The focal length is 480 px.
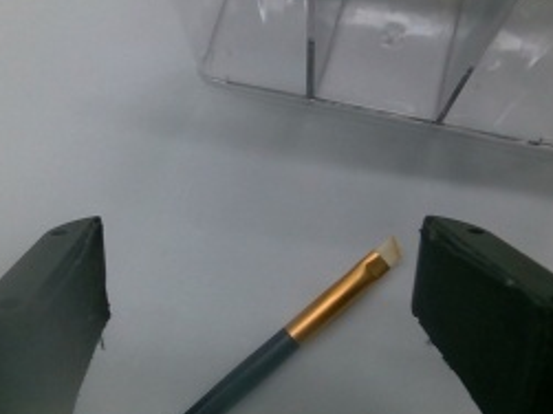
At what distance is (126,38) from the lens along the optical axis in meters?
0.175

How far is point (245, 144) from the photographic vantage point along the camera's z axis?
16.1cm

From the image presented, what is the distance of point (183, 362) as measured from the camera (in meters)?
0.143

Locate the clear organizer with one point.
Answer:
(404, 53)

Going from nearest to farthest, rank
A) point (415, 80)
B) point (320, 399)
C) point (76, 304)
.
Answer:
point (76, 304) < point (320, 399) < point (415, 80)

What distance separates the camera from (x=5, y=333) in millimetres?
58

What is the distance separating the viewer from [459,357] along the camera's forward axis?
89 millimetres

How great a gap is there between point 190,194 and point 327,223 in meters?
0.045

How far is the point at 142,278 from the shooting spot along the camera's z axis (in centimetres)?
15.0

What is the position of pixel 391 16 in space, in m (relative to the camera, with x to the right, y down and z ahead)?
(0.037, -0.063, 0.165)

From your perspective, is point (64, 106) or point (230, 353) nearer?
point (230, 353)

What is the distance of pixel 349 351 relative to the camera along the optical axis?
0.465 feet

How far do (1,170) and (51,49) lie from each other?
0.051 m

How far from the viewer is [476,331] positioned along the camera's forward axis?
0.084m

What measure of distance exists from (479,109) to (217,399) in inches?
4.67

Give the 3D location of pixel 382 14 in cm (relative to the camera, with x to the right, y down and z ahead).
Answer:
(3.5, -6.4, 16.5)

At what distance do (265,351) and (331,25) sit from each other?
0.109 meters

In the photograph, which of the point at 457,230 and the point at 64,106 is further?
the point at 64,106

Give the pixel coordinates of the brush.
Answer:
(272, 344)
